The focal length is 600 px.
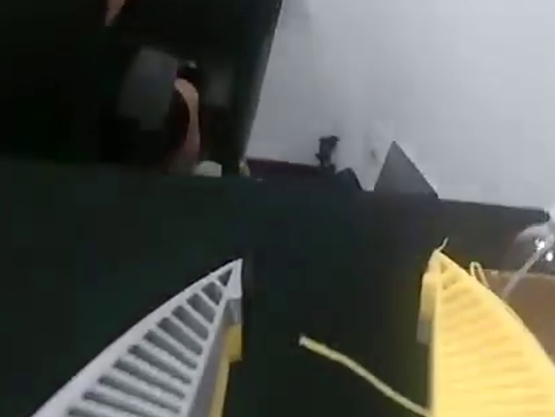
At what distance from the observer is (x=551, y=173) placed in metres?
1.079

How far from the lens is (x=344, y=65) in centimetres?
207.7

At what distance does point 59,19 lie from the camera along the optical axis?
0.614 m

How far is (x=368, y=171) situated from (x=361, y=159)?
84 millimetres

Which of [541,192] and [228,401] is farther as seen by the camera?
[541,192]

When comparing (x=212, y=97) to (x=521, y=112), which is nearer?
(x=521, y=112)

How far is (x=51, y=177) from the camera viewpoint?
456 mm

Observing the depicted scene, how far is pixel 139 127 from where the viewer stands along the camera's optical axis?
961 mm

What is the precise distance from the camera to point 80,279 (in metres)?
0.368

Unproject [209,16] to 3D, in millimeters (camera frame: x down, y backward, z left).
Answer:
(-654, -2056, 232)

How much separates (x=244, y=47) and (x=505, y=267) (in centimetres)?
187.1

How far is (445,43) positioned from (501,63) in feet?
0.859

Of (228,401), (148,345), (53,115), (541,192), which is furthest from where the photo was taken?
(541,192)

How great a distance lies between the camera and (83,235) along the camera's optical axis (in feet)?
1.328

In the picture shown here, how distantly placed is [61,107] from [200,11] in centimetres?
147.0

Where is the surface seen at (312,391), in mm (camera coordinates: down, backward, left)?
(98, -332, -19)

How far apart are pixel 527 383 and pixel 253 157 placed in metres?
2.244

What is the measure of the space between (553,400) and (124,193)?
404mm

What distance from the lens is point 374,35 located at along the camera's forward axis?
1926mm

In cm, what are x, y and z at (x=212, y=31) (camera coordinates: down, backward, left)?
(-61.3, -208.6, 22.6)

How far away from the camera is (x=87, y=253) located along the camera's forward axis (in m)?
0.389

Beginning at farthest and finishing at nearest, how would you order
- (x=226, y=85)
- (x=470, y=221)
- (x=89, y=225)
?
(x=226, y=85)
(x=470, y=221)
(x=89, y=225)

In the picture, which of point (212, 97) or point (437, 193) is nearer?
point (437, 193)
